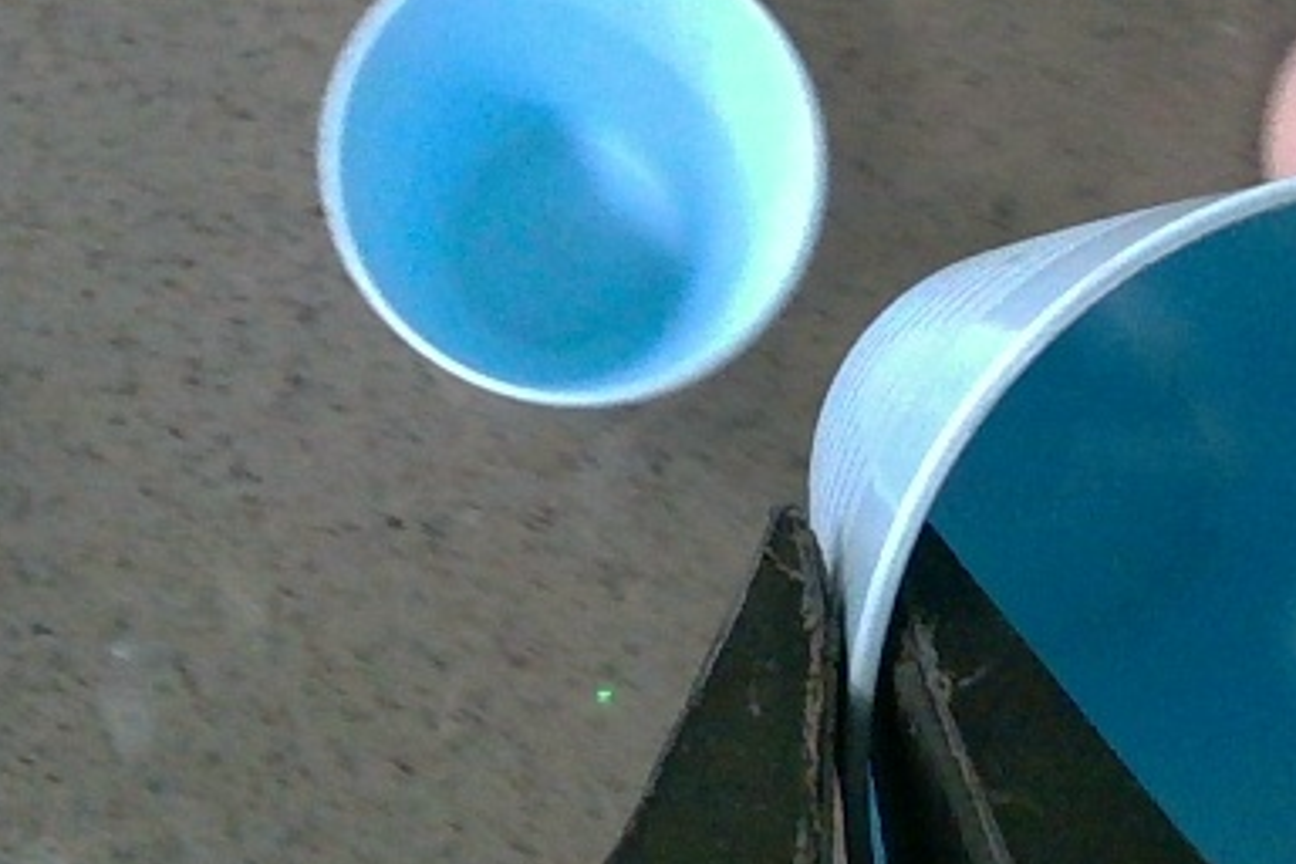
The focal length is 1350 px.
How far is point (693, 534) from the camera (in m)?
0.28
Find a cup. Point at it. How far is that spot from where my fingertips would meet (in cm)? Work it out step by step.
Where the fingertips would meet: at (839, 540), depth ≈ 10.0 cm
Cup: at (572, 123), depth ≈ 28.6 cm
Ahead = object depth − fingertip depth = 28.6 − 10.0 = 18.6 cm
Right of the fingertips ≈ -4.2 cm
Down from the fingertips ≈ -4.7 cm
Distance = √(ahead² + right² + down²) = √(18.6² + (-4.2)² + (-4.7)²) = 19.6 cm
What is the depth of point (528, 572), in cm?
27.1
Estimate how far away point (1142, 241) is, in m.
0.08
